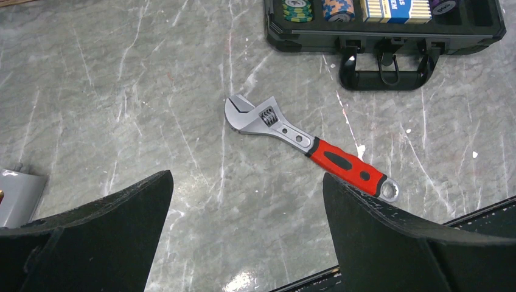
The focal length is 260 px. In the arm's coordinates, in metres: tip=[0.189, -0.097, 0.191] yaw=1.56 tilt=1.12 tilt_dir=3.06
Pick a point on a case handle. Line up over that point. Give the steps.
Case handle: pixel (357, 80)
Going straight down, the gripper lands at: (230, 193)
Error right in the image: about 0.163 m
Error up in the image: about 0.152 m
Image right, in the arm's axes = (cos(yaw), sin(yaw)) = (cos(1.56), sin(1.56)) = (0.011, 1.000)
Image up, in the arm's axes = (-sin(yaw), cos(yaw)) = (-1.000, 0.011)
Move = error right * image right + error up * image up = 0.163 * (0.011, 1.000) + 0.152 * (-1.000, 0.011) = (-0.150, 0.165) m
Goal = tip + move = (0.189, -0.097) + (-0.150, 0.165) = (0.039, 0.068) m
Distance to move = sqrt((-0.150)^2 + 0.165^2) = 0.223 m
Lined up already (within 0.02 m)? 0.223 >= 0.02, so no
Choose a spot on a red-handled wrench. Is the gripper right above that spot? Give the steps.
Red-handled wrench: pixel (260, 120)
Going straight down, the gripper lands at: (230, 193)
Error right in the image: about 0.033 m
Error up in the image: about 0.091 m
Image right, in the arm's axes = (cos(yaw), sin(yaw)) = (cos(1.56), sin(1.56)) = (0.011, 1.000)
Image up, in the arm's axes = (-sin(yaw), cos(yaw)) = (-1.000, 0.011)
Move = error right * image right + error up * image up = 0.033 * (0.011, 1.000) + 0.091 * (-1.000, 0.011) = (-0.091, 0.034) m
Goal = tip + move = (0.189, -0.097) + (-0.091, 0.034) = (0.098, -0.063) m
Distance to move = sqrt((-0.091)^2 + 0.034^2) = 0.097 m
Lined up (within 0.02 m)? 0.097 >= 0.02, so no
